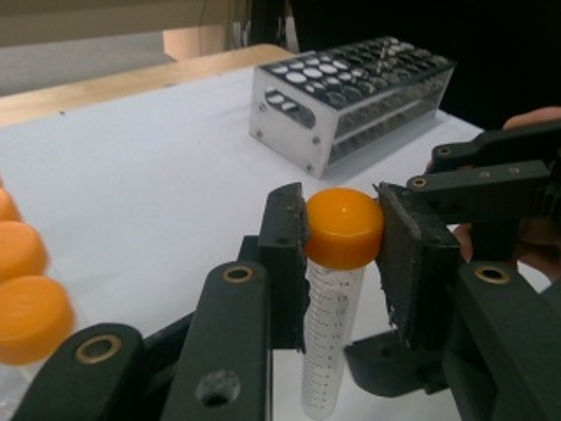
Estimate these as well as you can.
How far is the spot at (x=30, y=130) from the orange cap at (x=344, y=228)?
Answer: 37.3 centimeters
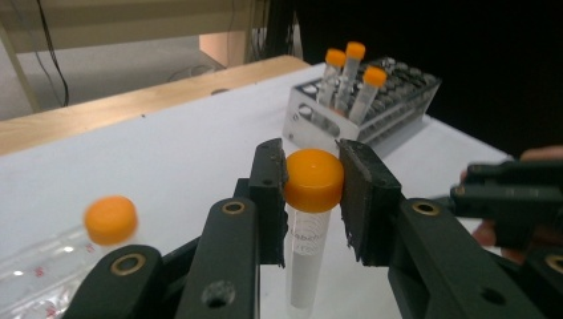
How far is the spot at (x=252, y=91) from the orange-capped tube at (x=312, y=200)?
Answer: 40.9 centimeters
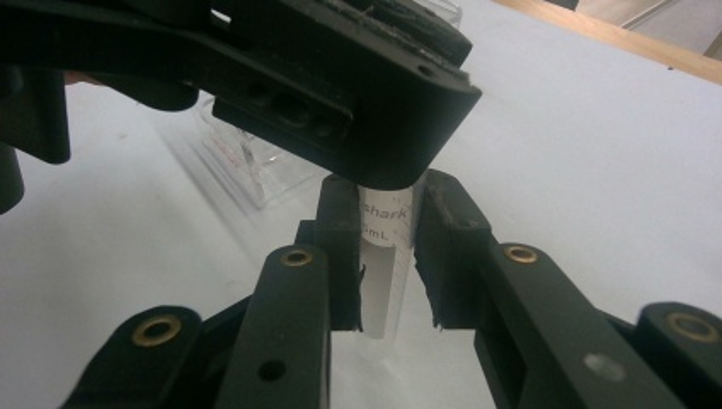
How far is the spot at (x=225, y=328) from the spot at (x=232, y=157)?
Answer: 19.2 centimeters
